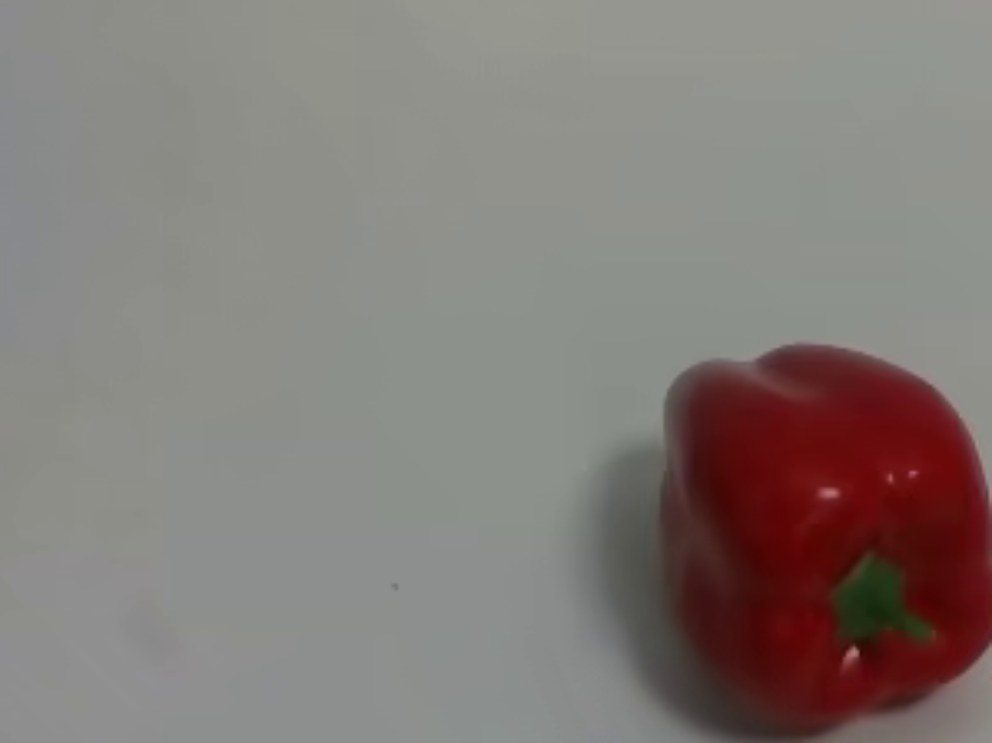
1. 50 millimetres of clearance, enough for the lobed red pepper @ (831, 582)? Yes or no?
No
